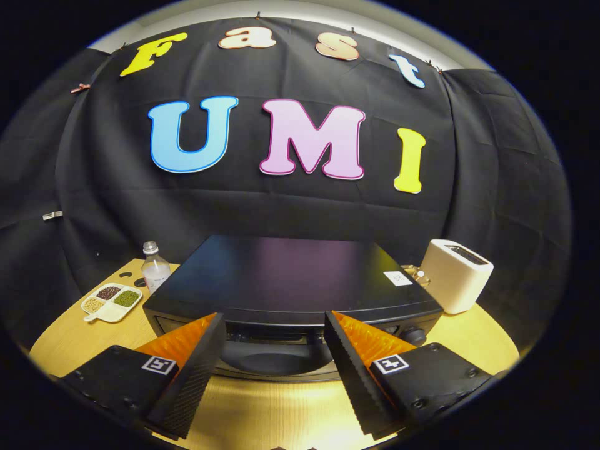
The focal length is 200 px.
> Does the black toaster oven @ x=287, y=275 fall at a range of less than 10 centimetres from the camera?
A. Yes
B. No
B
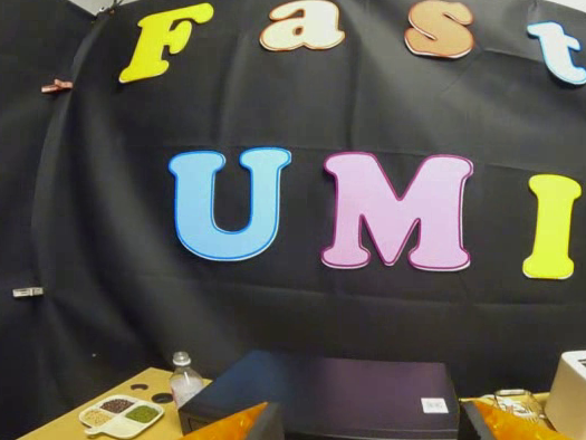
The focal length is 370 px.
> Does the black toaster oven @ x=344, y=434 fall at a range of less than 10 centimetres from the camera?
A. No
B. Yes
A
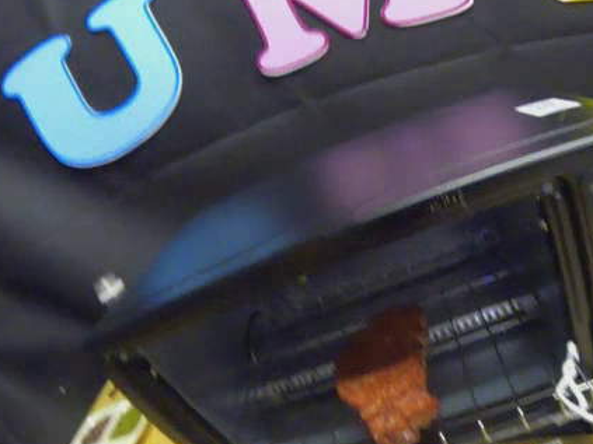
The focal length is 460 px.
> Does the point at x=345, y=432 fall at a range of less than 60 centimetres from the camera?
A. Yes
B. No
A
